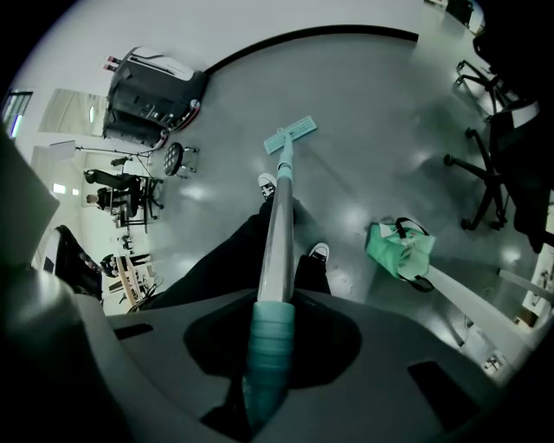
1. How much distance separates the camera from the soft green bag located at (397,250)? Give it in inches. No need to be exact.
16 inches
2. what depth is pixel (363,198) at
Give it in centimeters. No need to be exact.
61 centimeters
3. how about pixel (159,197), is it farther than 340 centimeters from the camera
No
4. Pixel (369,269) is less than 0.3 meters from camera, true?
No
